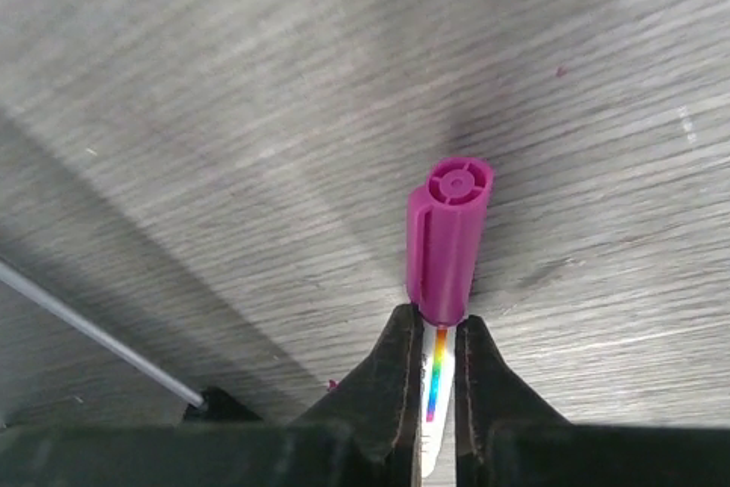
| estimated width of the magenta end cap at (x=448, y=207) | 1.4 cm |
